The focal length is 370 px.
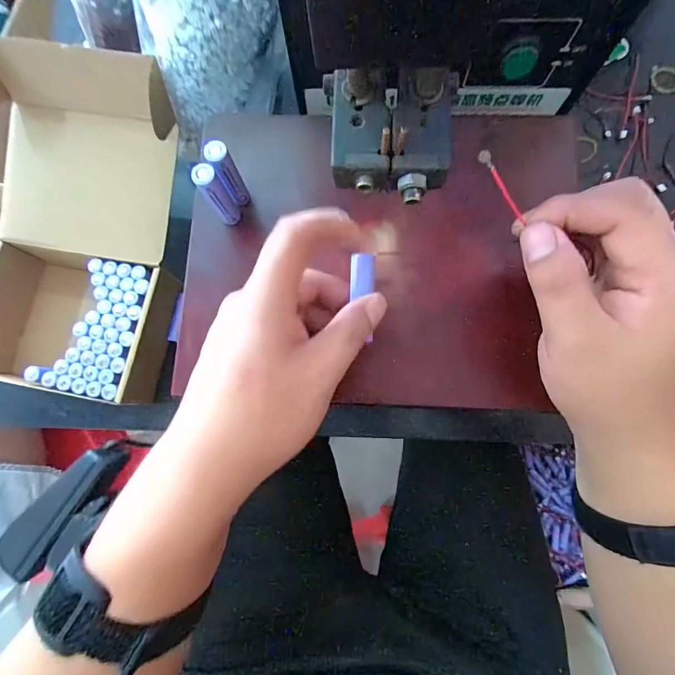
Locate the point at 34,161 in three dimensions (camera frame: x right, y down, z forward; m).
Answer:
(-0.292, -0.170, 0.356)

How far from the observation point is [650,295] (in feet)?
0.508

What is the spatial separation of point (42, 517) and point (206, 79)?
33.5 cm

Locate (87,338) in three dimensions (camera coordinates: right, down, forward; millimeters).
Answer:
(-228, 1, 335)

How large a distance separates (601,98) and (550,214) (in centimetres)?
36.0

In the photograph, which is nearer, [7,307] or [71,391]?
[71,391]

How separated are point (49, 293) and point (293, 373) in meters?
0.377

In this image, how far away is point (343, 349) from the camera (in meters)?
0.189

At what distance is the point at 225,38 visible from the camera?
0.935ft

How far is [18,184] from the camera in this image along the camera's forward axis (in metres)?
0.352

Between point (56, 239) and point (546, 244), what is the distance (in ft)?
1.485

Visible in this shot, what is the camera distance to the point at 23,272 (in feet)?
1.225

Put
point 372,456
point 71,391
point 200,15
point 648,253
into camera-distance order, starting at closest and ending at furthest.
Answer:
point 648,253
point 200,15
point 71,391
point 372,456

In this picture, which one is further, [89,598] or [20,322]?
[20,322]

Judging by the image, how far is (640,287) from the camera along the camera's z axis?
0.157m

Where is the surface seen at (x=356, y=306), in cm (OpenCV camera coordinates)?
(1.0, -1.7, 19.4)

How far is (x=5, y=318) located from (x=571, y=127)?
62.4cm

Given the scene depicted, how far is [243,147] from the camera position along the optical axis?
0.322m

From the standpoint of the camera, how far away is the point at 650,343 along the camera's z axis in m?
0.164

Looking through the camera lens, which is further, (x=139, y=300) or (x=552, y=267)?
(x=139, y=300)

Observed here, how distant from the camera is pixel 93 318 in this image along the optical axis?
1.114 feet

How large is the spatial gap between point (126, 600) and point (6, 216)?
0.371m

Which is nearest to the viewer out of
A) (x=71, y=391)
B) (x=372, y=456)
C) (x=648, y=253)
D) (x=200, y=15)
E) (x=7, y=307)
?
(x=648, y=253)
